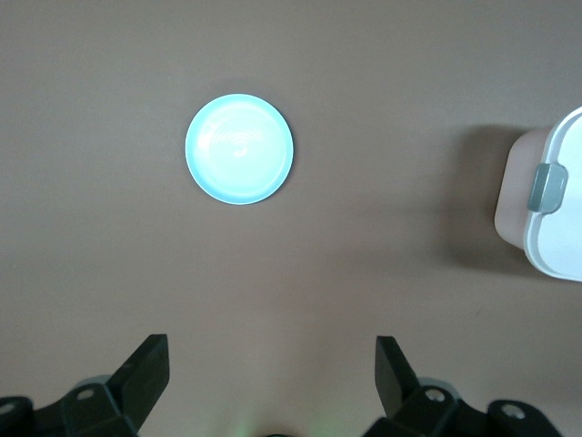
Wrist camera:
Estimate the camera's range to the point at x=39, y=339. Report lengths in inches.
27.2 inches
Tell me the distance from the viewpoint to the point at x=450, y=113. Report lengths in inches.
23.7 inches
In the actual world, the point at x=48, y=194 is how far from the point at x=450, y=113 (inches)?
28.9 inches
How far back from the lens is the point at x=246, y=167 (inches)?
24.4 inches
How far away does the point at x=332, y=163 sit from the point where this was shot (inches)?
24.4 inches
